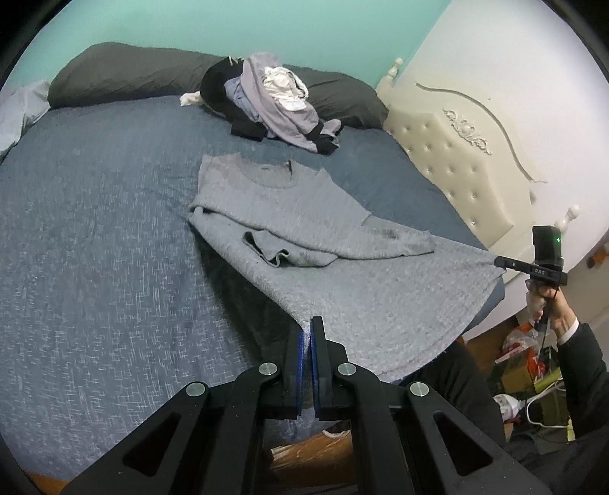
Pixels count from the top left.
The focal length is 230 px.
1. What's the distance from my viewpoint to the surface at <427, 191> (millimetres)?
1053 mm
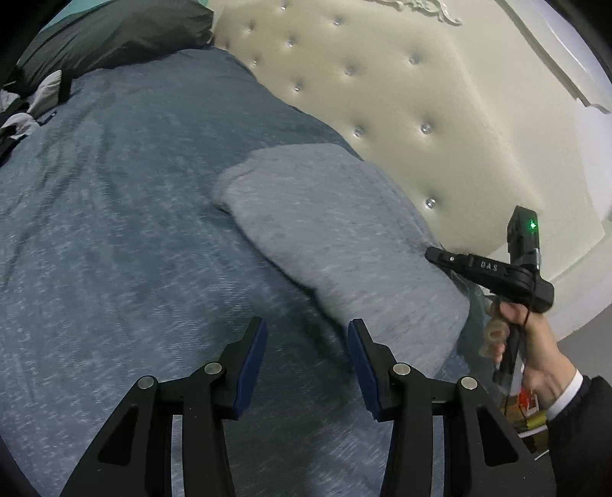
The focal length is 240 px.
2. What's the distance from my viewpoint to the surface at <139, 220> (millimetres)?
191 mm
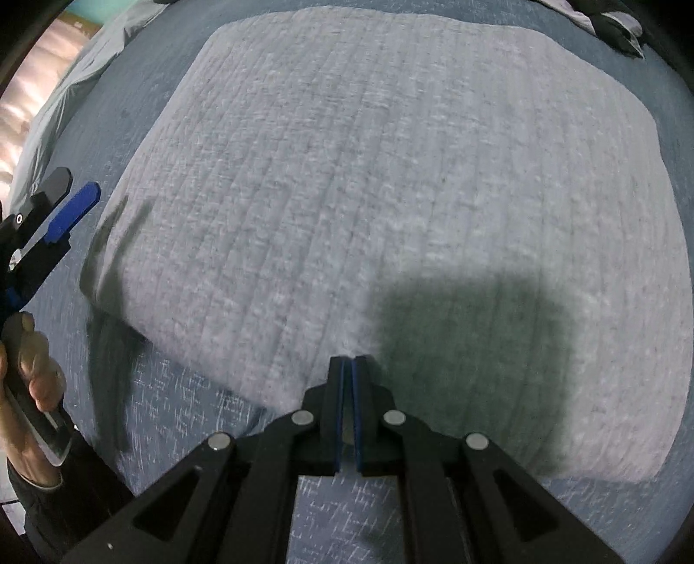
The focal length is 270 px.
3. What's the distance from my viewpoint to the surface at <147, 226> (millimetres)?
148 mm
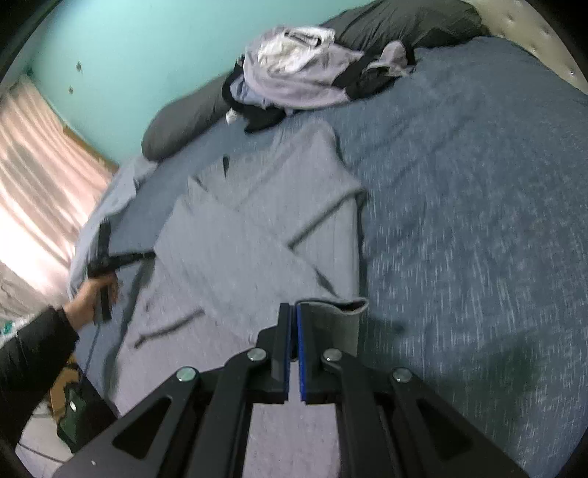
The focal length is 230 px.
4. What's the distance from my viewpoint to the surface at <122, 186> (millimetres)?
1102 mm
